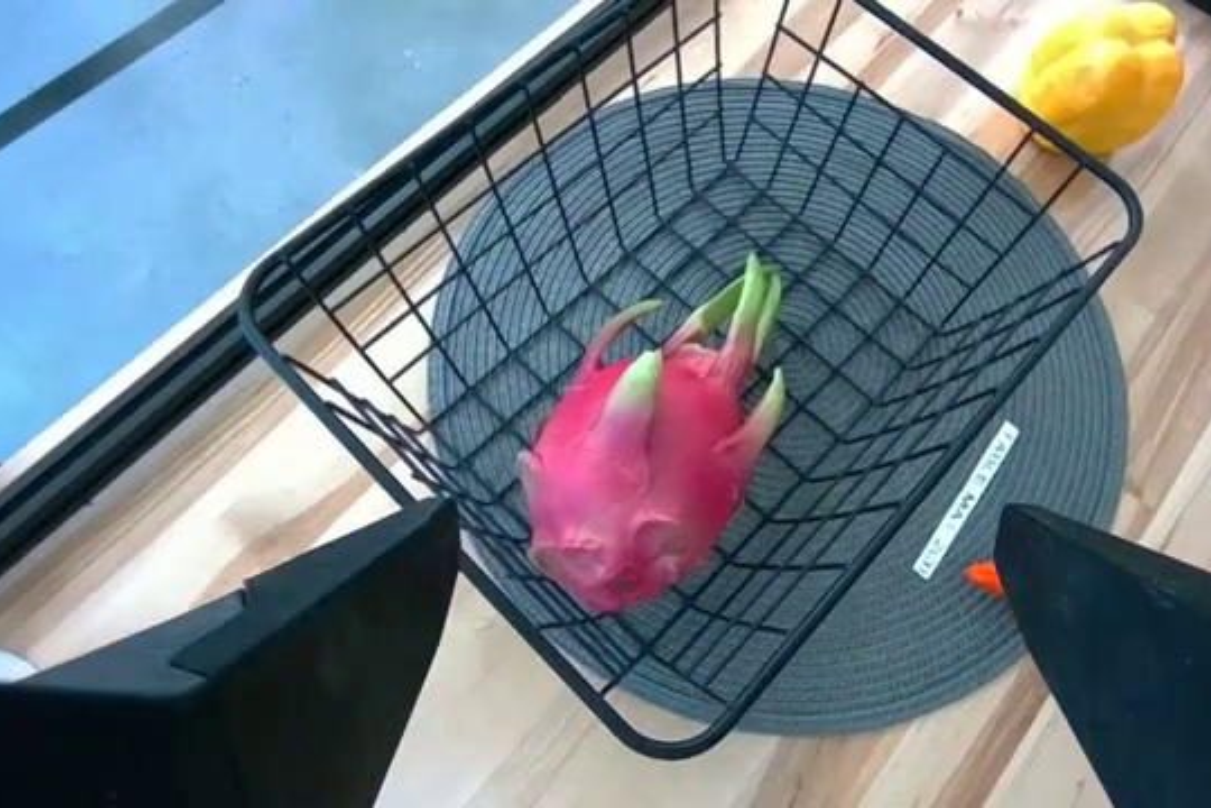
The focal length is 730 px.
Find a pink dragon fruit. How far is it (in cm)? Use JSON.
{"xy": [635, 470], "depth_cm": 27.6}
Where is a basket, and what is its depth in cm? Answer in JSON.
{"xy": [456, 362], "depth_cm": 38.1}
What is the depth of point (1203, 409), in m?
0.398
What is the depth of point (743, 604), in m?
0.347
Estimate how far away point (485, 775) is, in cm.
31.9
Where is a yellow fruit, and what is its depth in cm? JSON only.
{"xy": [1104, 75], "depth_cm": 39.7}
